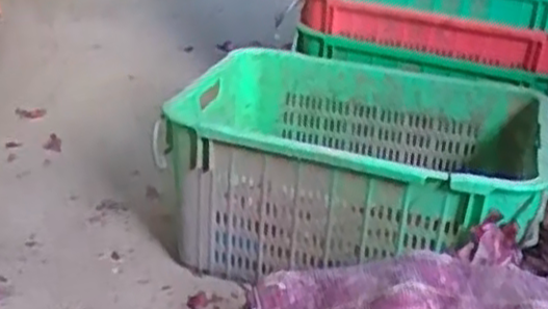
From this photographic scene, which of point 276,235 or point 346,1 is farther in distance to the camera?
point 346,1

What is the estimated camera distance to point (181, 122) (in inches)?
48.58

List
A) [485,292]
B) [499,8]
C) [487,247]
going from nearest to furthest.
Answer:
[485,292]
[487,247]
[499,8]

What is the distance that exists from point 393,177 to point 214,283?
0.389 metres

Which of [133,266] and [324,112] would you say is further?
[324,112]

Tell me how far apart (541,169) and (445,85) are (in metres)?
0.370

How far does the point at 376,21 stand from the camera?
1554mm

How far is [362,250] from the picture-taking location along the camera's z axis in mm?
1180

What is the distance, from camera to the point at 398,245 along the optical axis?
1.165 metres

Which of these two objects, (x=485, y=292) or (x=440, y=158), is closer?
(x=485, y=292)

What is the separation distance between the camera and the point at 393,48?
1.514 metres

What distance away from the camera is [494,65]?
146.9 cm

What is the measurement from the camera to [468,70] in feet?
4.879

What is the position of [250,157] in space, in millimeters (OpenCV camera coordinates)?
(-36, 5, 1171)

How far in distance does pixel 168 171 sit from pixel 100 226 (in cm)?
19.8

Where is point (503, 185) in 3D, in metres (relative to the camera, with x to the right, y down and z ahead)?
(0.307, 0.042, 1.064)

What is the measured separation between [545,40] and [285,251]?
2.026 ft

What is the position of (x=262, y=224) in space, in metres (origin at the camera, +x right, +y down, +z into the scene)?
(-0.018, 0.109, 1.226)

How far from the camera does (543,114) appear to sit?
123.6 centimetres

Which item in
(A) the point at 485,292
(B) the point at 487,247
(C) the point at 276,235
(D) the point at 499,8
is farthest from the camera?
(D) the point at 499,8

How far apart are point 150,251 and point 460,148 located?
1.904 feet

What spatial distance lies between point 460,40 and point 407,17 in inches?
4.46

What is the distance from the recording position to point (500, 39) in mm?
1458
